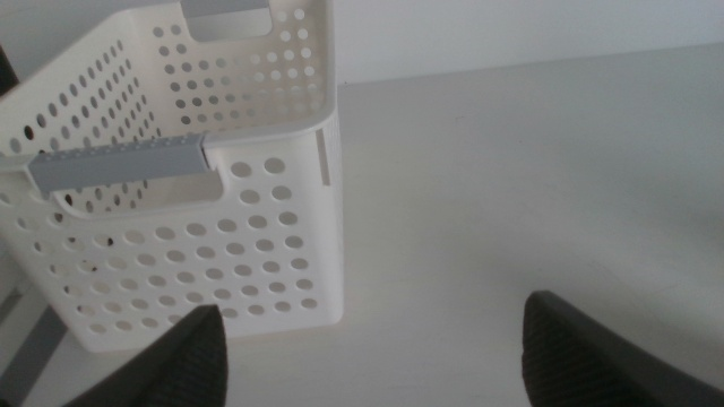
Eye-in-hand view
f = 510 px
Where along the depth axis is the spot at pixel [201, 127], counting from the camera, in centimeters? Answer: 49.8 centimetres or so.
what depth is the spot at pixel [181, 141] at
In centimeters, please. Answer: 21.8 centimetres, roughly.
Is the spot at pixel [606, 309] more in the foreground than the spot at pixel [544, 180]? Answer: Yes
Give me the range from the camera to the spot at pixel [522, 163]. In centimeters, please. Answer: Roughly 44.4 centimetres.
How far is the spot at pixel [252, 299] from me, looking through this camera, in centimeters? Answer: Close to 29.9 centimetres.
